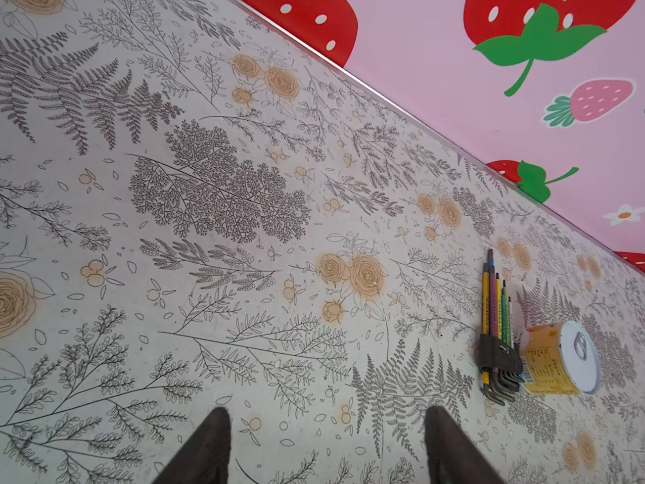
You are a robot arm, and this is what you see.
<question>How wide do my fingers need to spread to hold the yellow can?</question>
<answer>8.9 centimetres</answer>
